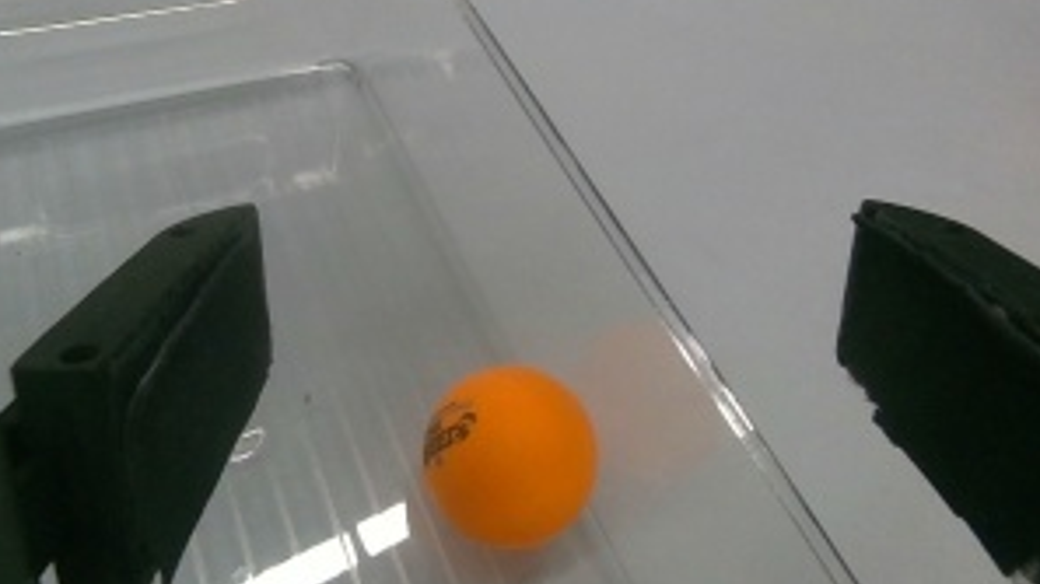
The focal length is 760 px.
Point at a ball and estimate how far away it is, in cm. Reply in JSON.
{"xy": [509, 456], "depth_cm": 16.4}
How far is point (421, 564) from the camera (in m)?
0.184
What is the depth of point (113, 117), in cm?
25.3
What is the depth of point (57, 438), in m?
0.064
